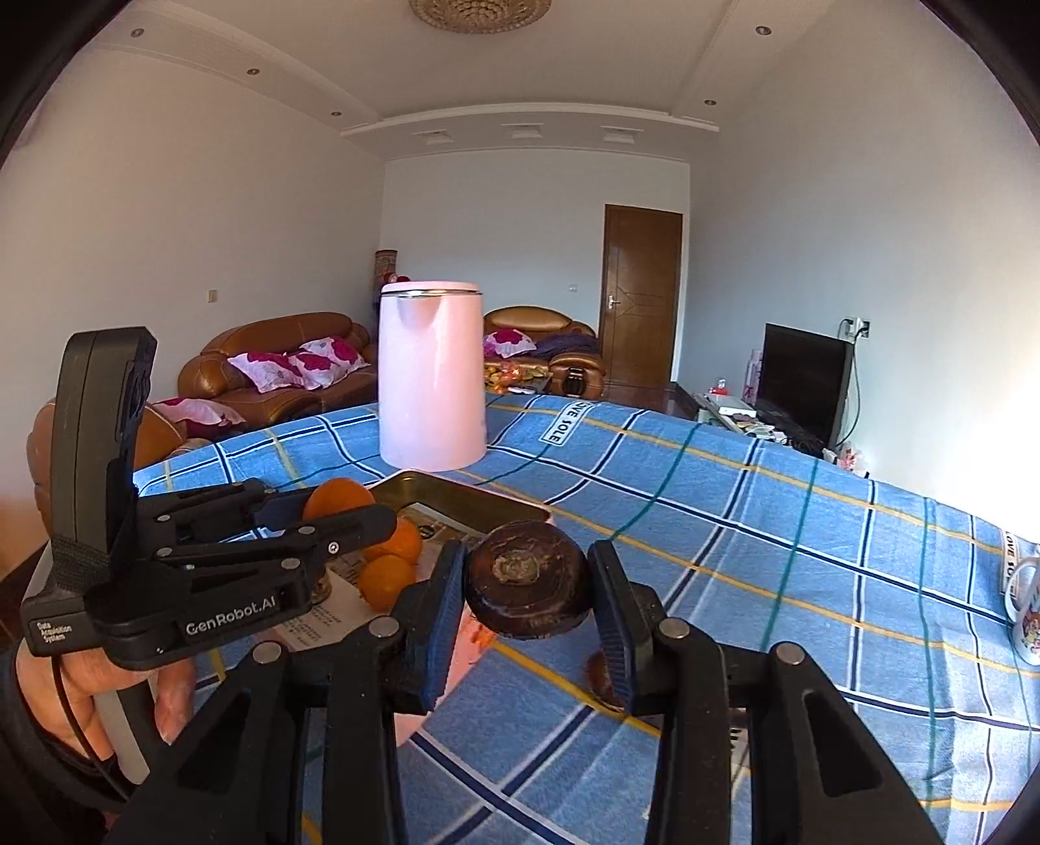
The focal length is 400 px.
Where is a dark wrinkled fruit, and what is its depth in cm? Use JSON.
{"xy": [528, 585], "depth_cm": 10.6}
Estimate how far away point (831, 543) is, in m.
0.293
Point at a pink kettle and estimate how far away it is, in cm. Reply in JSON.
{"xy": [431, 324], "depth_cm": 40.0}
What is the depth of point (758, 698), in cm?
5.7
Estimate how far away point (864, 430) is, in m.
1.167
